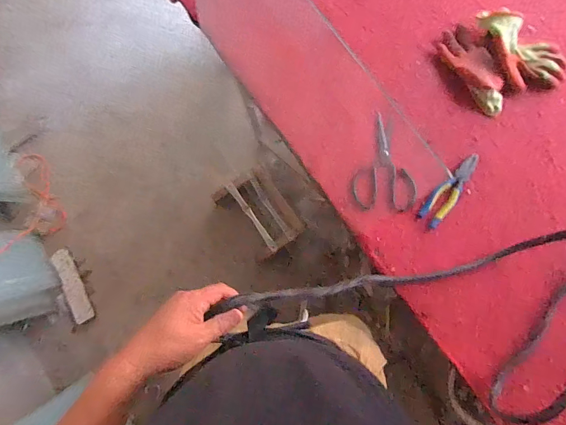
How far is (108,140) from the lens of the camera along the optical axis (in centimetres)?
177.0

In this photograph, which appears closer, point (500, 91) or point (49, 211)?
point (500, 91)

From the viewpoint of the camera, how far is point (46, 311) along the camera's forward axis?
1.515 m

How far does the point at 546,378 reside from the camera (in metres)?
0.658

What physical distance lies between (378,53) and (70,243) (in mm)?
1586

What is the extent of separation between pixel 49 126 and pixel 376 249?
180.0cm

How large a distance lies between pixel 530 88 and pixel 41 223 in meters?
1.935

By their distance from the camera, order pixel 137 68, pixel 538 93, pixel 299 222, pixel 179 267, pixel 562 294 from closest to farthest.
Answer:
pixel 562 294
pixel 538 93
pixel 299 222
pixel 179 267
pixel 137 68

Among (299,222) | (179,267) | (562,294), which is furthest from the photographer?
(179,267)

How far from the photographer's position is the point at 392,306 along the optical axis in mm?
719

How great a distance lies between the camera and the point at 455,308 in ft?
2.306

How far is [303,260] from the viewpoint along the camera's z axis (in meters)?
1.431

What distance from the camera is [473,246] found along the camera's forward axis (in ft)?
2.347

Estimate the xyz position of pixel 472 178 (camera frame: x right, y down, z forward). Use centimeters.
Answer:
(42.0, -7.7, 73.9)

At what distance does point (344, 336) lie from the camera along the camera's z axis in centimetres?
71.3

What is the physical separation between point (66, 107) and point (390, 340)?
1890 mm

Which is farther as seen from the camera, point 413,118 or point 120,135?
point 120,135

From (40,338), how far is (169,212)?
29.01 inches

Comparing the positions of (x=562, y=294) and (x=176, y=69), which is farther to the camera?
(x=176, y=69)

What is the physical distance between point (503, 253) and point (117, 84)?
187.9 cm

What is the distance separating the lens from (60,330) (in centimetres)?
151.4

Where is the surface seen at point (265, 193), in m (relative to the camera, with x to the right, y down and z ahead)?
(-0.074, -0.084, 1.493)

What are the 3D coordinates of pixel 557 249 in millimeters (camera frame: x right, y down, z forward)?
(557, 73, 676)
